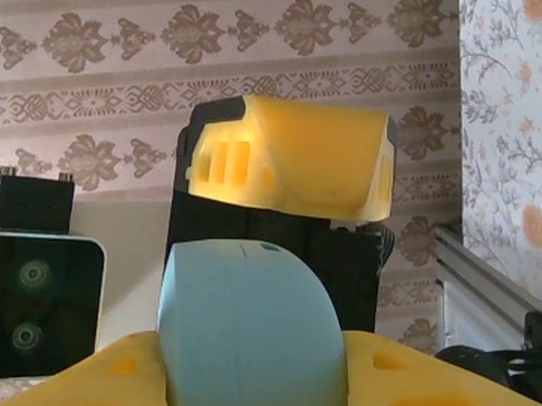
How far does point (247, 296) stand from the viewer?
0.282 ft

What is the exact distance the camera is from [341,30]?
0.694 meters

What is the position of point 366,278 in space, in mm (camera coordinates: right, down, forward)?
(30, 23, 188)

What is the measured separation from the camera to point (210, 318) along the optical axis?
0.269 ft

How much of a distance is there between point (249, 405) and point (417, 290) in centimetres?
75.1

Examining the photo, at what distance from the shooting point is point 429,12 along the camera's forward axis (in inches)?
27.65

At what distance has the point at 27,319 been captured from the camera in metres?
0.169

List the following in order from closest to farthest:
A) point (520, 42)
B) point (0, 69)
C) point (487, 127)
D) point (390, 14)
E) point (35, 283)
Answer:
point (35, 283)
point (520, 42)
point (487, 127)
point (0, 69)
point (390, 14)

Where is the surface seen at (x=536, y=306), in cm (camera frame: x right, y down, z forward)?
(24.5, 9.4, 56.3)

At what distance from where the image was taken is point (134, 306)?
195 millimetres

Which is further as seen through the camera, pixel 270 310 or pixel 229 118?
pixel 229 118

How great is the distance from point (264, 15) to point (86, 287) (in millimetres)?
560

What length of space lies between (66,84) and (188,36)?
153mm

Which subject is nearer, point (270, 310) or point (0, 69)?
point (270, 310)

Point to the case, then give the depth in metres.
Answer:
(250, 369), 0.078 metres

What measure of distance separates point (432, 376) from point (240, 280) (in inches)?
1.14

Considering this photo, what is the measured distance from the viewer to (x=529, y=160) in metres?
0.541

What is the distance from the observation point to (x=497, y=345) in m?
0.651
